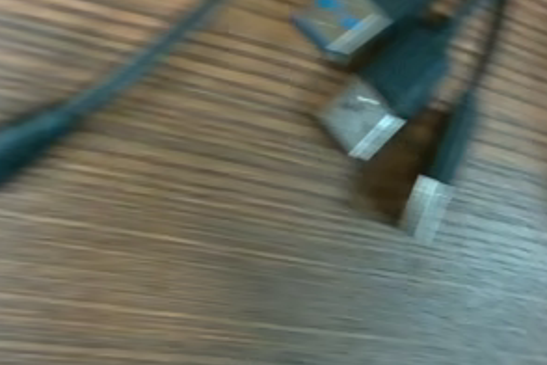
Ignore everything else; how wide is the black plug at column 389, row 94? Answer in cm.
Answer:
1.4
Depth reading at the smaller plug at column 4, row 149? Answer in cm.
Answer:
9.9
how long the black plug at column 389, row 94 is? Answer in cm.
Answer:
3.4
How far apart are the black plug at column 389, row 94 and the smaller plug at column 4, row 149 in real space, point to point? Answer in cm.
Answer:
7.2
